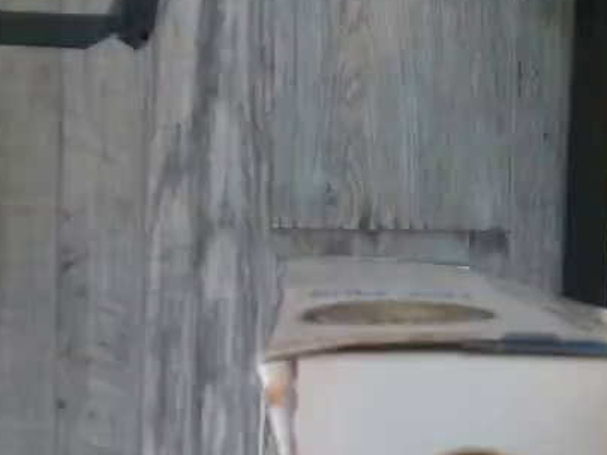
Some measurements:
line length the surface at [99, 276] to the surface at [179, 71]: 0.121 m.
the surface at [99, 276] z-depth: 0.493 m.
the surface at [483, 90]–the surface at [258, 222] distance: 0.144 m.
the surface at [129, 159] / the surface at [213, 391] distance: 0.136 m.
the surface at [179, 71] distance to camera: 0.492 m.
